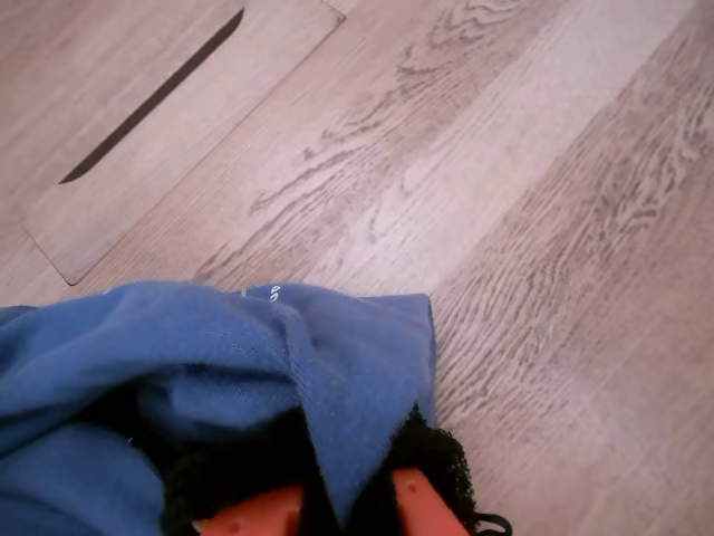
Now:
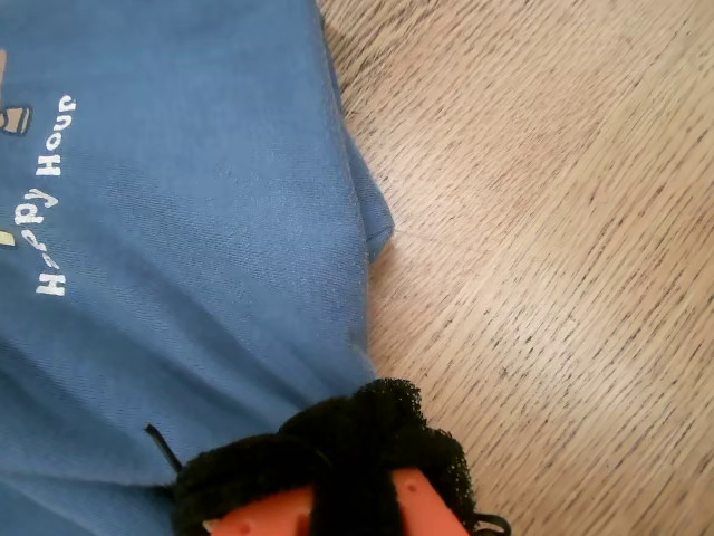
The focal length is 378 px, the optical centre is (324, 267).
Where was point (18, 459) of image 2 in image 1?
out of view
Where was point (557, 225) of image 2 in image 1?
out of view
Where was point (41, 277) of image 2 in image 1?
out of view
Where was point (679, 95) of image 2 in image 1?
[608, 464]
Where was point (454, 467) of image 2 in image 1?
on the gripper
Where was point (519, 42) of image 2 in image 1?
[509, 414]
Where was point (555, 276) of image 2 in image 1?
out of view
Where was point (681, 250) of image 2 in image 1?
out of view
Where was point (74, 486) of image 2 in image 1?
out of view
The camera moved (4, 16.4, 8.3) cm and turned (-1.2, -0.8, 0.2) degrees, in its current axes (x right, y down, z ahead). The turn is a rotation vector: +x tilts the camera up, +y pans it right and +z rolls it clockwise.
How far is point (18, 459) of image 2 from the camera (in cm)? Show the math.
In image 1: out of view, so can't triangulate
Estimated depth ~ 11.0 cm
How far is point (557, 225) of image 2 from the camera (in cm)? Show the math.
In image 1: out of view, so can't triangulate
Estimated depth ~ 12.5 cm
